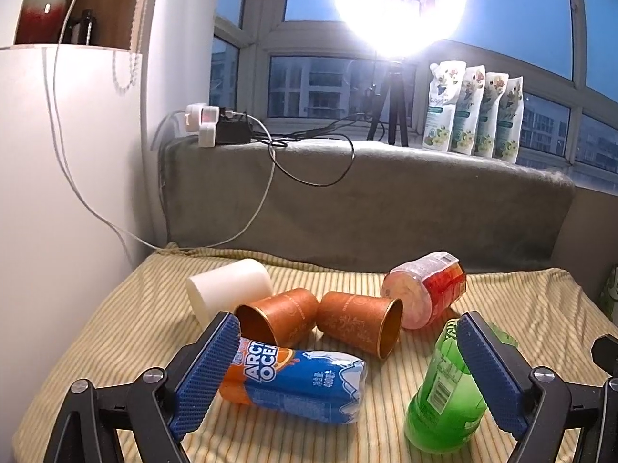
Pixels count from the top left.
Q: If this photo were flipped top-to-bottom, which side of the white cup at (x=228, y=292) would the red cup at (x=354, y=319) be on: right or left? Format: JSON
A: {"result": "right"}
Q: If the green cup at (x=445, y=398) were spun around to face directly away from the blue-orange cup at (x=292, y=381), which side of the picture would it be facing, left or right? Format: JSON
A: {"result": "right"}
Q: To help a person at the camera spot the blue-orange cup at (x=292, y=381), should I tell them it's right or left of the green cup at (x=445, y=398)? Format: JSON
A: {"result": "left"}
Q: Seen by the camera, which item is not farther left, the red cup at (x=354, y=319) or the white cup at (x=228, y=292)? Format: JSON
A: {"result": "the red cup"}
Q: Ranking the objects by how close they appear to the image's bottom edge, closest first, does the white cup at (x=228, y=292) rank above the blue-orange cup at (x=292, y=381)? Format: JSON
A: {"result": "no"}
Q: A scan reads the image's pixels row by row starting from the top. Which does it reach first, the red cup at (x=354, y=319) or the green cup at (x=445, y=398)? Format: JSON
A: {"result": "the red cup"}
